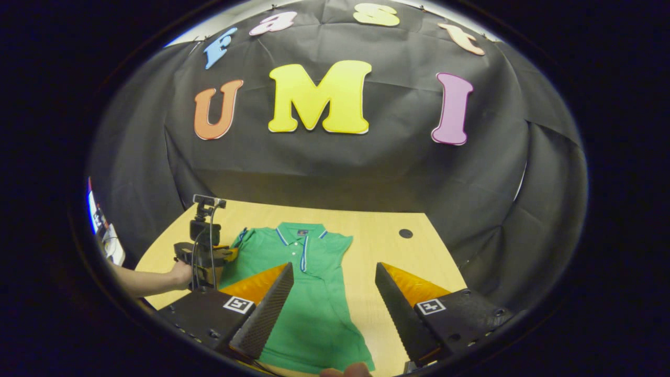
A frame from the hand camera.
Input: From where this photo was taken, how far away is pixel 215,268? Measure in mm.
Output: Somewhere near 361 mm.
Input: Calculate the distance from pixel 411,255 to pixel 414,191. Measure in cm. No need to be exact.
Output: roughly 29 cm
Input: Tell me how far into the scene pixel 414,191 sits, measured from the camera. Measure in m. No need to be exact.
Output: It's roughly 0.62 m from the lens.
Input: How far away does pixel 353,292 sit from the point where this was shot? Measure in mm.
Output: Depth: 355 mm.
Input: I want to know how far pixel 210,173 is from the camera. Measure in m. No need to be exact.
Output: 0.62 m, roughly.
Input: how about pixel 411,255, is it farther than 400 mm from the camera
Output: yes
